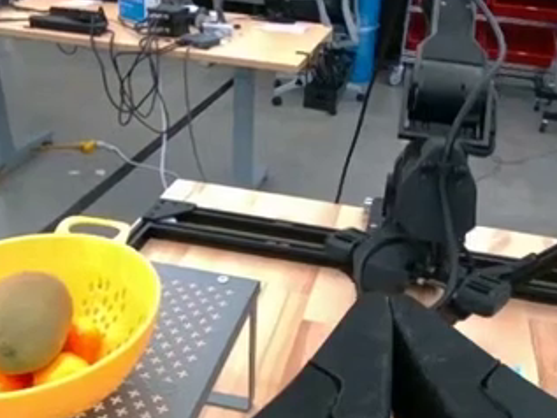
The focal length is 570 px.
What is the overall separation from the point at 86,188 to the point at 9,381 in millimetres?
2510

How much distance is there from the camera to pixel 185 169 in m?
2.93

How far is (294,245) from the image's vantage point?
80.5 cm

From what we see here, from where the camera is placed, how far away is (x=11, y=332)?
32.1 centimetres

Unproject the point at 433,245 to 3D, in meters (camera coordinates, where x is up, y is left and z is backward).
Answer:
(-0.031, -0.132, -0.474)

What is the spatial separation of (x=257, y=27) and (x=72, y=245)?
2.11 metres

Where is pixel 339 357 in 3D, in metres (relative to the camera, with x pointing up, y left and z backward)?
(-0.020, -0.008, -0.076)

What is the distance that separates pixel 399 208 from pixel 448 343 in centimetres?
38.4

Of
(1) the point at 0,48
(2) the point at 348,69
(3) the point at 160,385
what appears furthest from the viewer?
(1) the point at 0,48

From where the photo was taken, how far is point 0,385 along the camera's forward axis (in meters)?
0.34

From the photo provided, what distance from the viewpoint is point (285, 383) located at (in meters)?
0.59

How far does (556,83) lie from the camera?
392.9 centimetres

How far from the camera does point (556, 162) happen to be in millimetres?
3236

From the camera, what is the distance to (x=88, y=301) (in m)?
0.41

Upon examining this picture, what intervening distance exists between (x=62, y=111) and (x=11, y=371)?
3.44 m

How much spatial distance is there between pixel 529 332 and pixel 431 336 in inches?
26.07

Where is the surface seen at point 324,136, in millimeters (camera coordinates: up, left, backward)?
(435, -283, -3420)

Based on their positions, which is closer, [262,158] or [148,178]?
[148,178]

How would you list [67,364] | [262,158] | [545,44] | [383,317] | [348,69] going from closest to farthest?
1. [383,317]
2. [67,364]
3. [348,69]
4. [262,158]
5. [545,44]

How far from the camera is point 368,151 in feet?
10.70

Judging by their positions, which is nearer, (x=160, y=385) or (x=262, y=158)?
(x=160, y=385)

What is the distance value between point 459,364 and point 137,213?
8.416 feet

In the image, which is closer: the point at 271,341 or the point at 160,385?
the point at 160,385
